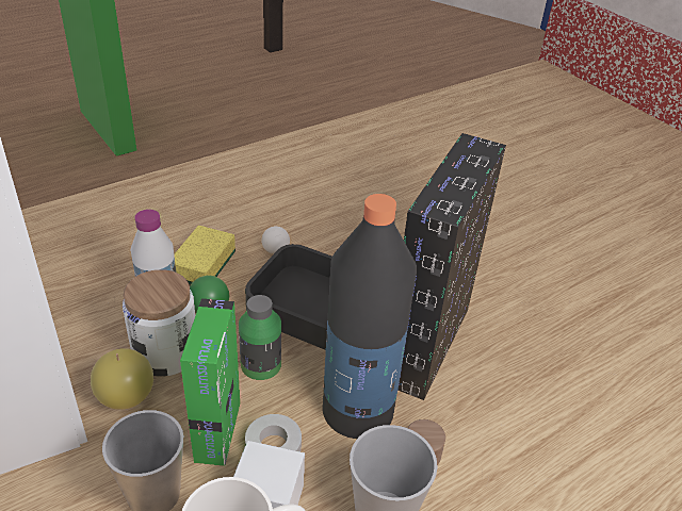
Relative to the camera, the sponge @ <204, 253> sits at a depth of 103.7 centimetres.
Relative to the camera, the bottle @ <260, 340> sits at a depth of 86.0 centimetres.
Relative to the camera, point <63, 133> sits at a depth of 263.8 centimetres.
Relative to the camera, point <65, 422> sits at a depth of 78.3 centimetres.
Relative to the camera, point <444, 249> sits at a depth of 74.3 centimetres.
